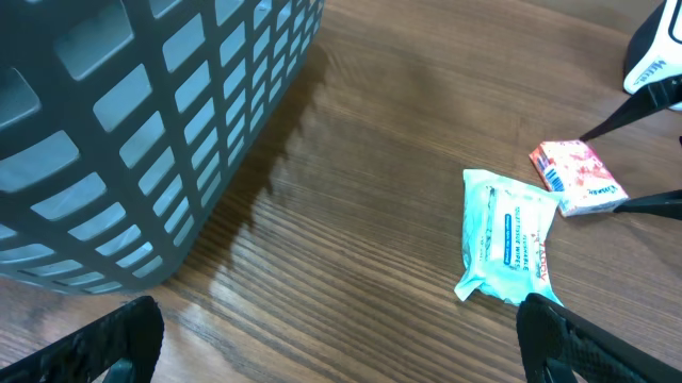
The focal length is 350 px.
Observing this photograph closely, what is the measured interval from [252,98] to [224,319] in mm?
156

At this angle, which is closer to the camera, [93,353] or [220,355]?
[93,353]

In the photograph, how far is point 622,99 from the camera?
17.22 inches

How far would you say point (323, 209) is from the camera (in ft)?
0.98

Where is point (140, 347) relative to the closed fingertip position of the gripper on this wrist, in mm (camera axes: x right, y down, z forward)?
(-48, 4, -12)

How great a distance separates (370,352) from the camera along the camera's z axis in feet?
0.79

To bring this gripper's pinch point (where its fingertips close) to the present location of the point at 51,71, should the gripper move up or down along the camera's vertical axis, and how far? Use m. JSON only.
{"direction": "up", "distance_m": 0.065}

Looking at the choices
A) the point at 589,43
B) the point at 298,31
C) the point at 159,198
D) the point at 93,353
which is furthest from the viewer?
the point at 589,43

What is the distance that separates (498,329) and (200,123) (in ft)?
0.82

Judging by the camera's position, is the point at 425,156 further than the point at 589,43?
No

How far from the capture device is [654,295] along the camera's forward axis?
0.952ft

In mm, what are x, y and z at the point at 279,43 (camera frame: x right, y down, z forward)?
(-45, -108, 250)

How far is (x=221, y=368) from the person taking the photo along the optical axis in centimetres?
22.4

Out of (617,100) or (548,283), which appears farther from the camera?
(617,100)

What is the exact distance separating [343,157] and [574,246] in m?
0.22

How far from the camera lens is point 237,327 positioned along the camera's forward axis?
0.784ft

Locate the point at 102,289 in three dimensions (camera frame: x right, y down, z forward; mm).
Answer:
(-139, 57, 199)

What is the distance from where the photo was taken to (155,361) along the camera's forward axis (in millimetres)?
90

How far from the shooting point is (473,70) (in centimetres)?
43.3

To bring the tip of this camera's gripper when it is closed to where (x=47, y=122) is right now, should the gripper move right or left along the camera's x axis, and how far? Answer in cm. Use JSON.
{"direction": "left", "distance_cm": 8.1}

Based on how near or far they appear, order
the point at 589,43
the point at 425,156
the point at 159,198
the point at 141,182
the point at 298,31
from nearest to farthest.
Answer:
1. the point at 141,182
2. the point at 159,198
3. the point at 298,31
4. the point at 425,156
5. the point at 589,43

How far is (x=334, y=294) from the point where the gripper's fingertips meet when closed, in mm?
170

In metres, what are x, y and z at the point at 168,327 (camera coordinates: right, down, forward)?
(-0.118, 0.092, 0.233)

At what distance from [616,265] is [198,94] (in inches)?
14.05

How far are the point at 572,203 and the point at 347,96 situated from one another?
24.3 centimetres

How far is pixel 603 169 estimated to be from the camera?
320 millimetres

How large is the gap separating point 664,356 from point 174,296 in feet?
1.21
